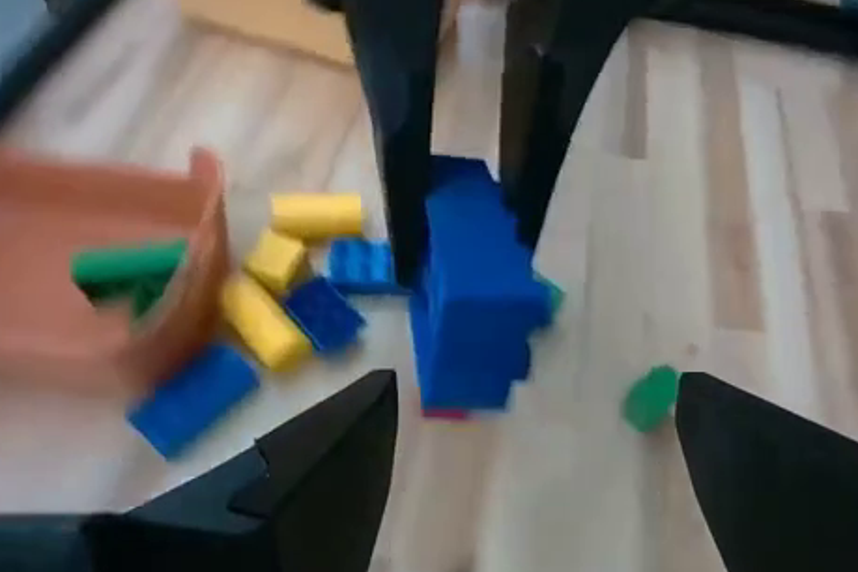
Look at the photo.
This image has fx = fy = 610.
Measured at the fingertips, my distance to the blue block seen at (187, 402) is 28.7 centimetres.
The yellow block seen at (279, 344) is located 27.4 centimetres from the end effector's fingertips.
The fingertips would draw level with the green block seen at (653, 393) after a forward move of 22.0 centimetres.
